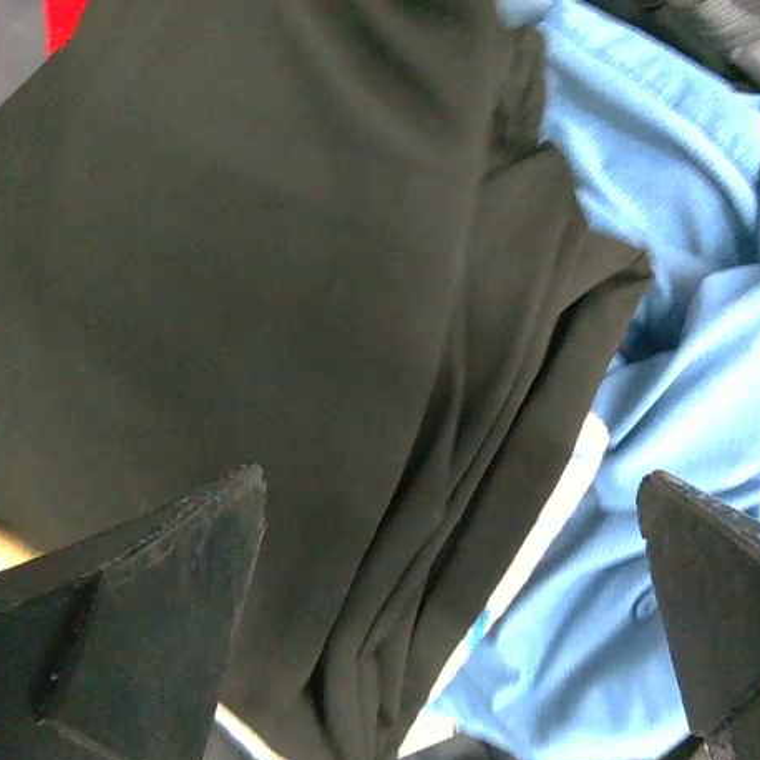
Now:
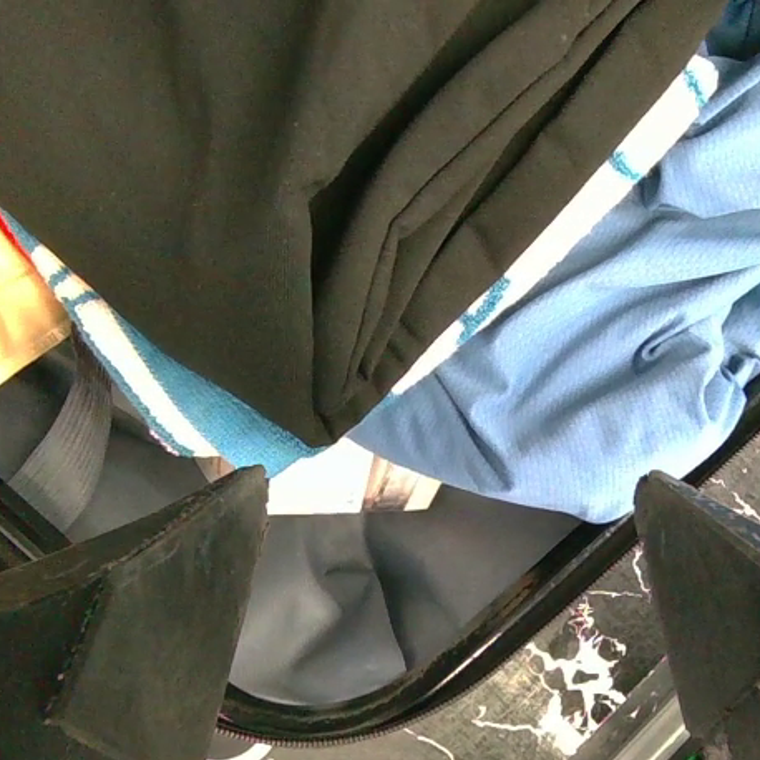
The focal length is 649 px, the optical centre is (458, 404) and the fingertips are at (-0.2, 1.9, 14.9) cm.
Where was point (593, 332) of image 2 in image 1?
[585, 604]
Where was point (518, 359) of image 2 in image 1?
[524, 645]
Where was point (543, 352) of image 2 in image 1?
[546, 631]
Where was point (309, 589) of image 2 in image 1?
out of view
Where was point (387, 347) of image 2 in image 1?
[401, 693]
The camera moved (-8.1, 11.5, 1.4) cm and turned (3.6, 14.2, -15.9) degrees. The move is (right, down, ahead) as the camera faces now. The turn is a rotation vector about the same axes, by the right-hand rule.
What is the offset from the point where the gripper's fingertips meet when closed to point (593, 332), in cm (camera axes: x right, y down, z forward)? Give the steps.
Match in image 1: (585, 604)
Lens distortion: small
Corrected for the turn = (585, 604) rotated by (-3.6, -14.2, 15.9) degrees = (359, 653)
Disparity in y = 653 - 332 = 321 px
Pixels from centre = 653 - 404 = 249 px
Depth = (focal length × move down - pixels from centre × move ahead) / disparity = (649 × 11.5 - 249 × 1.4) / 321 = (7463.5 - 348.6) / 321 = 7114.9 / 321 = 22.2 cm
Right of the camera = (x - centre x) × depth / focal length = (593 - 458) × 22.2 / 649 = 4.6 cm
Down from the camera = (y - centre y) × depth / focal length = (332 - 404) × 22.2 / 649 = -2.5 cm
Offset = (right, down, depth) - fingertips = (4.6, -2.5, 22.2) - (-0.2, 1.9, 14.9) = (4.8, -4.4, 7.3) cm
If I closed now, would that point be between the fingertips? no
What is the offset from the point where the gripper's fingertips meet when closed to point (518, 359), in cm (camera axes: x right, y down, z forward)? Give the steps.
Match in image 1: (524, 645)
Lens distortion: small
Corrected for the turn = (524, 645) rotated by (-3.6, -14.2, 15.9) degrees = (286, 684)
Disparity in y = 684 - 359 = 325 px
Pixels from centre = 684 - 404 = 280 px
Depth = (focal length × move down - pixels from centre × move ahead) / disparity = (649 × 11.5 - 280 × 1.4) / 325 = (7463.5 - 392) / 325 = 7071.5 / 325 = 21.8 cm
Right of the camera = (x - centre x) × depth / focal length = (518 - 458) × 21.8 / 649 = 2.0 cm
Down from the camera = (y - centre y) × depth / focal length = (359 - 404) × 21.8 / 649 = -1.5 cm
Offset = (right, down, depth) - fingertips = (2.0, -1.5, 21.8) - (-0.2, 1.9, 14.9) = (2.2, -3.4, 6.9) cm
If I closed now, would that point be between the fingertips? no
